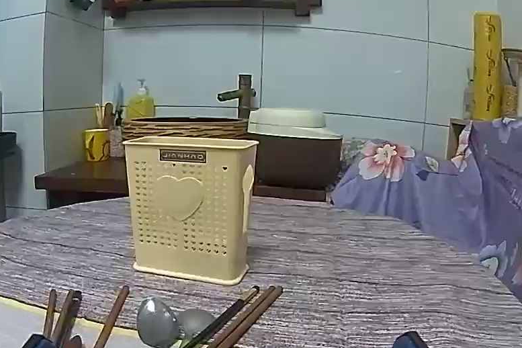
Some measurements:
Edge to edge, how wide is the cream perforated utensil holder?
5.4 inches
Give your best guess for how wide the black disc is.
not in the image
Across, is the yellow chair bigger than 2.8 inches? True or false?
no yellow chair in this image
